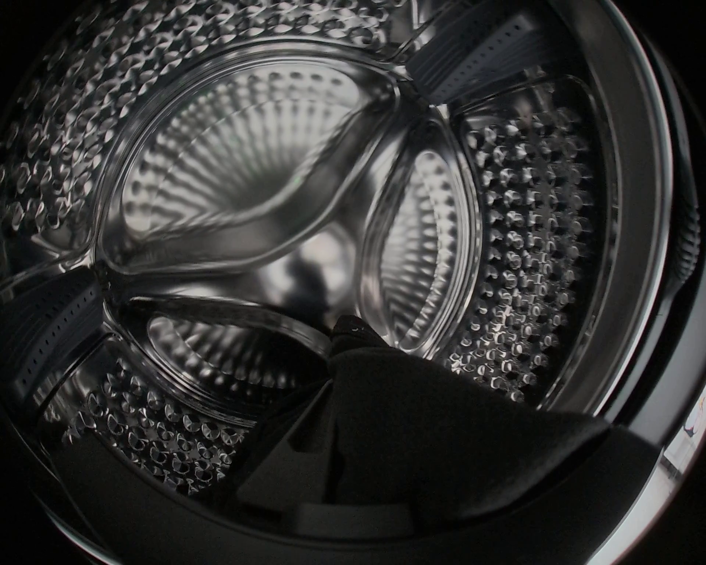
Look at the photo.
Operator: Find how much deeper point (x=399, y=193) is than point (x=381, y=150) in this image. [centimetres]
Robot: 2.5 centimetres
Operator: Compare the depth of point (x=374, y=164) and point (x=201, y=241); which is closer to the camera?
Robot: Point (x=201, y=241)
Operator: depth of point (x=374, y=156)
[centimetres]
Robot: 15.8 centimetres
